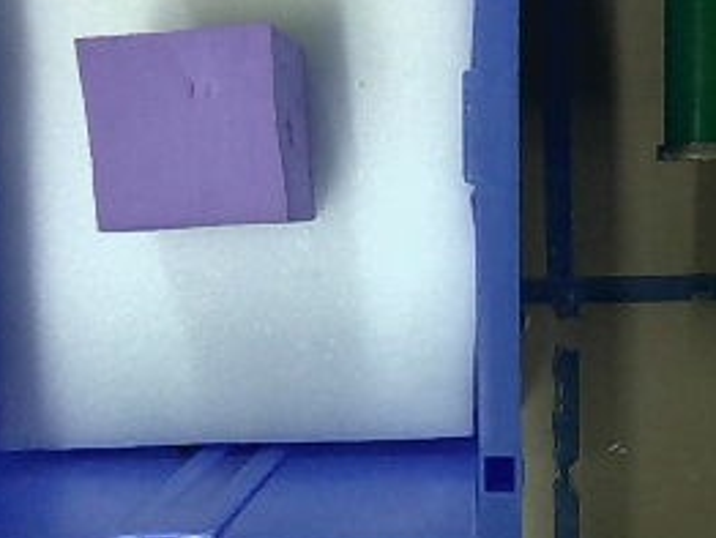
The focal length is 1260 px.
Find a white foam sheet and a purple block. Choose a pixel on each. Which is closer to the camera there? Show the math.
White foam sheet: pixel (321, 329), depth ≈ 45.1 cm
Purple block: pixel (195, 110), depth ≈ 38.2 cm
Comparison: 38.2 < 45.1
Closer: purple block
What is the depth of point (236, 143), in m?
0.383
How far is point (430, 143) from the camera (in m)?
0.442
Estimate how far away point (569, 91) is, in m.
0.470
